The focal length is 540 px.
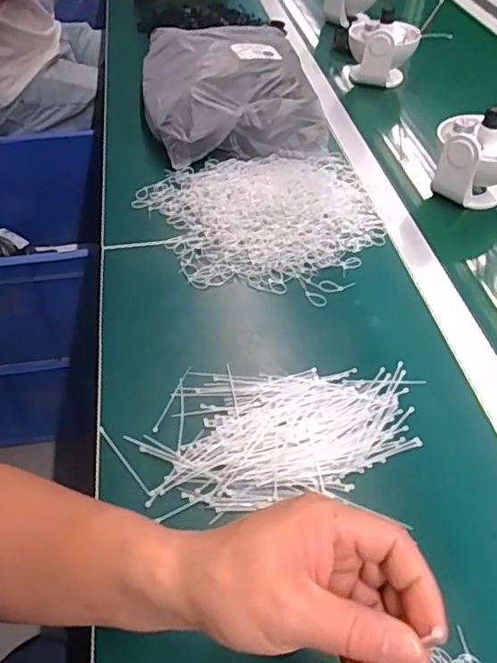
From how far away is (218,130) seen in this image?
737 mm

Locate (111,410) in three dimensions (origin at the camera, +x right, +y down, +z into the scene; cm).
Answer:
(-12.3, 7.1, 48.5)

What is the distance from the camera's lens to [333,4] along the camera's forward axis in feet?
3.596

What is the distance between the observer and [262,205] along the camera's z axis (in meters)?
0.665

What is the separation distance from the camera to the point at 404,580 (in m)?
0.275

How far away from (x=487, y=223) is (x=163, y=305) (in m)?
0.432

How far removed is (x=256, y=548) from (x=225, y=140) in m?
0.610

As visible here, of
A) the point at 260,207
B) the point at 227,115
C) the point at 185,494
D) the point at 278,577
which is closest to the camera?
the point at 278,577

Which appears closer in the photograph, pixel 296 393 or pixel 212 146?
pixel 296 393

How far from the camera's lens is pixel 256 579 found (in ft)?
0.862

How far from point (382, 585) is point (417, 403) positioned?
0.235 metres

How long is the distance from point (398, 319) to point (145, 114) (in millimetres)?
485

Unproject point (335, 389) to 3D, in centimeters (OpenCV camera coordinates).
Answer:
(8.0, 5.3, 50.8)

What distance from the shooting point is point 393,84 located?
3.097 feet

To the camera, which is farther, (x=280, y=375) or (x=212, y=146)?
(x=212, y=146)

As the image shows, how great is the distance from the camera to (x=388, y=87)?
3.069 ft

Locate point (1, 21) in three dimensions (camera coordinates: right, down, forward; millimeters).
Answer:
(-483, -605, 1014)

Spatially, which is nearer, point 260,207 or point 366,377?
point 366,377

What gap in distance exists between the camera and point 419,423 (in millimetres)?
491

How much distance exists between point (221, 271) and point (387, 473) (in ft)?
0.917

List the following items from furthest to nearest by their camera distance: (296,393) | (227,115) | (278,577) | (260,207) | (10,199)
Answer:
(10,199)
(227,115)
(260,207)
(296,393)
(278,577)

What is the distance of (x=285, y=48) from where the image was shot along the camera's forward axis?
84.3cm
